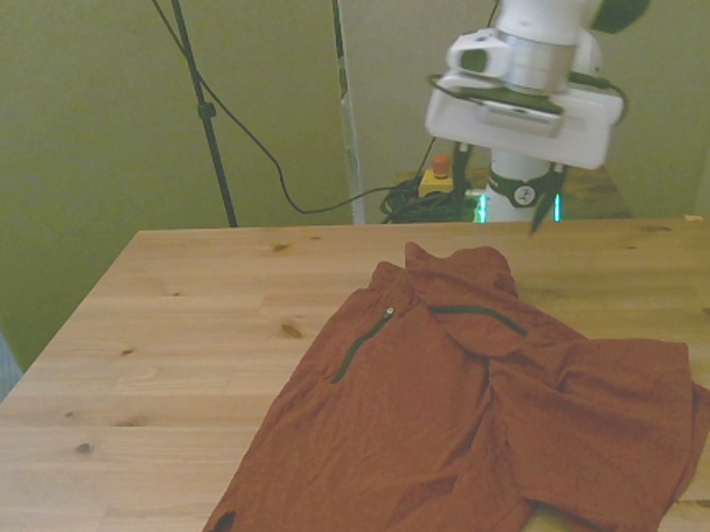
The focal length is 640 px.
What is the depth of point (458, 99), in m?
0.69
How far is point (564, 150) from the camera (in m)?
0.69
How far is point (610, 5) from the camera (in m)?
0.68
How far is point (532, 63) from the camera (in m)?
0.63
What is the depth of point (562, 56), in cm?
63.1
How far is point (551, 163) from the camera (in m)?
0.71
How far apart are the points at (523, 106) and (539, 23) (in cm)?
9.1
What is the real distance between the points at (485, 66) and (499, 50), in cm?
2.2
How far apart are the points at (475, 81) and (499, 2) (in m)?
0.09
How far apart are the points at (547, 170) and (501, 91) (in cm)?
10.4
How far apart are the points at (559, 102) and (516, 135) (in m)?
0.06
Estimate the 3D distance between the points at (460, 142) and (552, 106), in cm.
10.9
